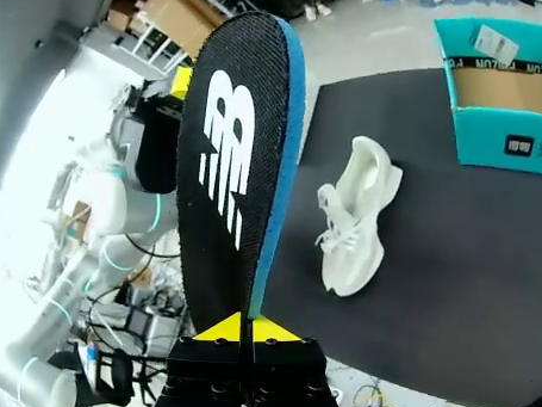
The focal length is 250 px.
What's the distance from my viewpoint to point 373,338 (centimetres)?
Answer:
37 centimetres.
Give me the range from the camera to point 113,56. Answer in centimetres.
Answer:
354 centimetres.
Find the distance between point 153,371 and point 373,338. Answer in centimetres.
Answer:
239 centimetres.
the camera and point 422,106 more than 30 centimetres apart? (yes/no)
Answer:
Yes.
